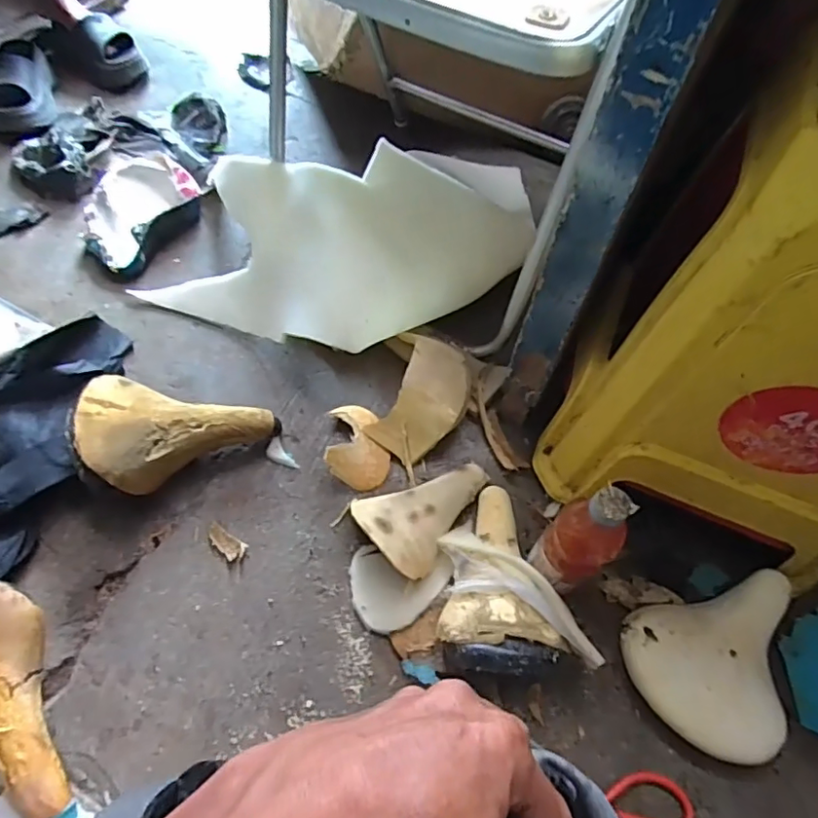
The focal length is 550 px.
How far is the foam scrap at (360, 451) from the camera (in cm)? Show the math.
Endpoints: (357, 405), (357, 491)
Actual span ≈ 11.5 cm
Span in the image = 491 − 405 = 86 px
Distance from the camera = focal length × actual span ÷ span in the image = 550 × 11.5 ÷ 86 = 73.5 cm
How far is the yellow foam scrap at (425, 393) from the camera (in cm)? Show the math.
Endpoints: (449, 343), (407, 470)
Actual span ≈ 18.3 cm
Span in the image = √((449 − 407)² + (470 − 343)²) = 134 px
Distance from the camera = focal length × actual span ÷ span in the image = 550 × 18.3 ÷ 134 = 75.1 cm
